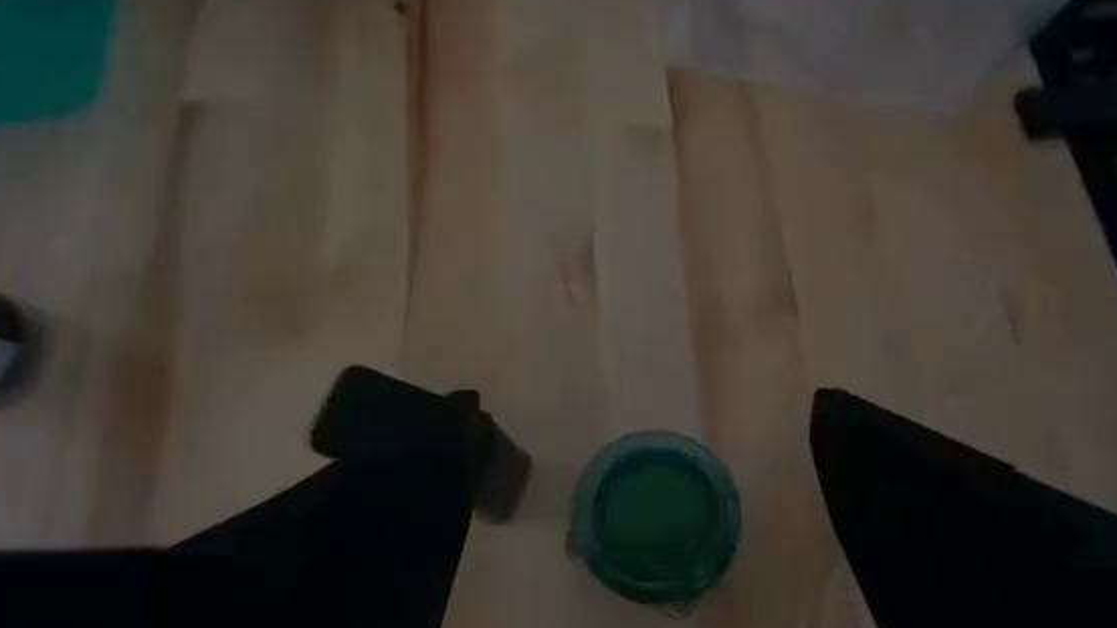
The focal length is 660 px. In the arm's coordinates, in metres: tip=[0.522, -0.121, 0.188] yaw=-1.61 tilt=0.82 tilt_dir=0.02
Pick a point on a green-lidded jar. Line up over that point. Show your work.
Green-lidded jar: at (657, 499)
Going straight down, the gripper lands at: (649, 503)
Offset right in the picture: about 0.003 m
Offset up in the picture: about 0.001 m
Picture right, in the arm's axes = (cos(yaw), sin(yaw)) = (cos(-1.61), sin(-1.61)) = (-0.039, -0.999)
Picture up, in the arm's axes = (-sin(yaw), cos(yaw)) = (0.999, -0.039)
Move = offset right * picture right + offset up * picture up = 0.003 * (-0.039, -0.999) + 0.001 * (0.999, -0.039) = (0.001, -0.003) m
Target = tip + move = (0.522, -0.121) + (0.001, -0.003) = (0.523, -0.124) m
Distance to move = sqrt(0.001^2 + (-0.003)^2) = 0.003 m
Already lined up (within 0.02 m)? 0.003 < 0.02, so yes
